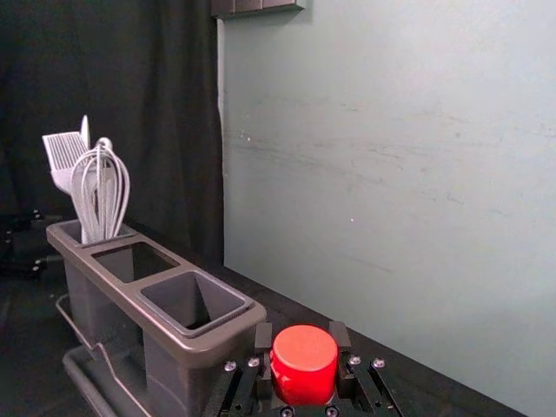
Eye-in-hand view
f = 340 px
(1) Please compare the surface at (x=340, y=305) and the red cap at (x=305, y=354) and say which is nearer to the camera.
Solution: red cap at (x=305, y=354)
